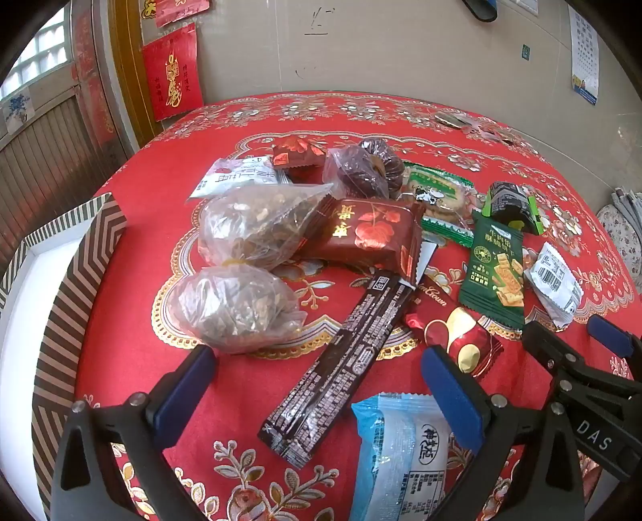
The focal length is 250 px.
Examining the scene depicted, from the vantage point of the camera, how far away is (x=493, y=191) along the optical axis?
175 millimetres

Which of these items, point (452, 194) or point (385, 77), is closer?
point (452, 194)

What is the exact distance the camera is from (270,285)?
0.099 meters

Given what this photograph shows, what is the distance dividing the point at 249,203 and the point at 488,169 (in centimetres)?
29.8

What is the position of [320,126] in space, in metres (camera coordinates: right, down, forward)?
(0.005, -0.201, 0.288)

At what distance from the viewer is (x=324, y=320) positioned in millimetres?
124

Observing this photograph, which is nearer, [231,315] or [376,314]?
[231,315]

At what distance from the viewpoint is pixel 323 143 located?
0.251 metres

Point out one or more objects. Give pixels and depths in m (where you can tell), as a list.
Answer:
- long dark brown bar wrapper (341, 361): 0.100 m
- red floral tablecloth (133, 257): 0.154 m
- dark red cake pack (369, 237): 0.118 m
- striped brown-and-white box (60, 289)
- blue-and-white packet (401, 453): 0.068 m

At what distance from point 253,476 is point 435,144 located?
0.372 meters

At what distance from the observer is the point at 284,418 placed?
0.090 m

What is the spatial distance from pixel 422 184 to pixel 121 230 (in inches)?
10.06

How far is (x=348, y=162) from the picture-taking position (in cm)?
14.4

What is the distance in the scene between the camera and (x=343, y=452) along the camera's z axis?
0.280ft

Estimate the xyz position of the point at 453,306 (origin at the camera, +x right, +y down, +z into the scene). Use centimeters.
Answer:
(7.1, 1.6, 11.3)

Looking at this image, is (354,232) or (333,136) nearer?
(354,232)

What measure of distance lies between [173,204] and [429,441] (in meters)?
0.248

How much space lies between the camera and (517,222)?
6.21 inches
